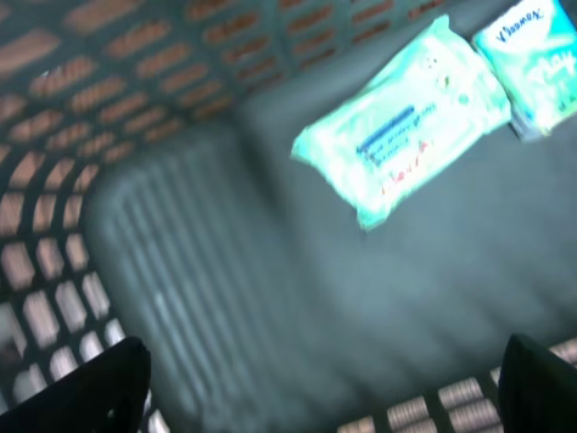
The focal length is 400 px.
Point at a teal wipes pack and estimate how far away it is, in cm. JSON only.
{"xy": [430, 103], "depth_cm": 24.7}
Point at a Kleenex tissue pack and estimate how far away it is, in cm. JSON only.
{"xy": [547, 71], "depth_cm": 23.6}
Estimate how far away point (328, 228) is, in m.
0.276
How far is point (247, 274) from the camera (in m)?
0.281
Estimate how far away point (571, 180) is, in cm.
26.4
